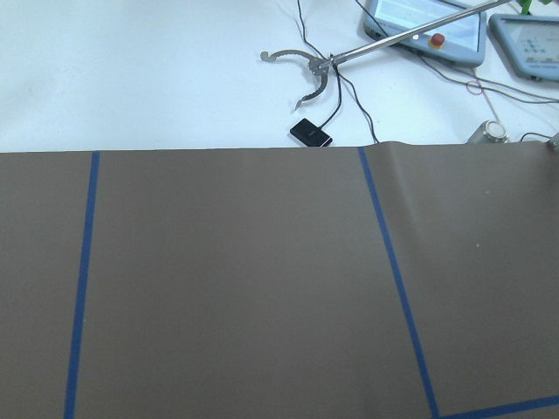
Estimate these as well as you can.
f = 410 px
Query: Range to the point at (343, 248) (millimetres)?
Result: around 565 millimeters
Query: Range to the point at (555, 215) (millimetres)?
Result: around 655 millimeters
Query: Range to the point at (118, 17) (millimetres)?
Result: around 865 millimeters
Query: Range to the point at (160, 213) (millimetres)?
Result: around 547 millimeters
